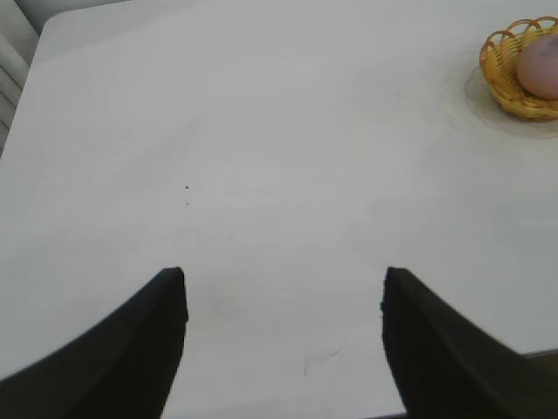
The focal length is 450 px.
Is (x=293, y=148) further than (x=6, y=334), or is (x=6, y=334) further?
(x=293, y=148)

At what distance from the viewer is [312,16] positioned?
57.8cm

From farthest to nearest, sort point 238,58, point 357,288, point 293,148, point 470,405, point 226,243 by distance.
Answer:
point 238,58 > point 293,148 > point 226,243 > point 357,288 > point 470,405

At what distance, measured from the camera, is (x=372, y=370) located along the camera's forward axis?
0.329m

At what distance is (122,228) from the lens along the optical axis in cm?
41.6

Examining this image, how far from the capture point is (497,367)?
0.076 meters

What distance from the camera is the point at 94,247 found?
0.407 metres

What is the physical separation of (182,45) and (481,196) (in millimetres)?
392

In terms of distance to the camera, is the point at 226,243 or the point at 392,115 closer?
the point at 226,243

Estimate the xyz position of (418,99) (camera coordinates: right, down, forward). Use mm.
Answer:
(142, -105, 479)

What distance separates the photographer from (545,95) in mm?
429

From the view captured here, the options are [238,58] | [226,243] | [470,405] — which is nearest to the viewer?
[470,405]

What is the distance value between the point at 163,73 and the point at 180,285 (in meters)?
0.468

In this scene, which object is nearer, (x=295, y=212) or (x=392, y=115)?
(x=295, y=212)

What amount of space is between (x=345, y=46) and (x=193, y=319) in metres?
0.360

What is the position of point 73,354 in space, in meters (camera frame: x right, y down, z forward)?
(-0.037, 0.027, 0.079)

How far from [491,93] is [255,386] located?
1.215 ft

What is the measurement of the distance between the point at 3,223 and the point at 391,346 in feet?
1.421

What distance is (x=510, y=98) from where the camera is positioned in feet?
1.407

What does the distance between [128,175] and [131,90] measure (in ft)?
0.422

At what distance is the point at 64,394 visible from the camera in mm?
66

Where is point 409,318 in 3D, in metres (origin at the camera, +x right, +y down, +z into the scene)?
(0.028, 0.027, 0.102)

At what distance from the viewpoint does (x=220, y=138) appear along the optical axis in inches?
18.55
